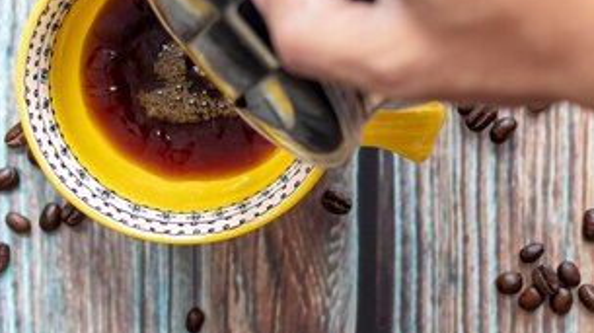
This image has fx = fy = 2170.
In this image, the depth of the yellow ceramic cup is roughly 34 in.
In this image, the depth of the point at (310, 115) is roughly 27 in.
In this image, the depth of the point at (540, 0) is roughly 24 in.
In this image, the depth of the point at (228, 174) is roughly 34 in.
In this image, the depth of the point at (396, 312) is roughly 36 in.
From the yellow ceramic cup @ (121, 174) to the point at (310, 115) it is 8 in.
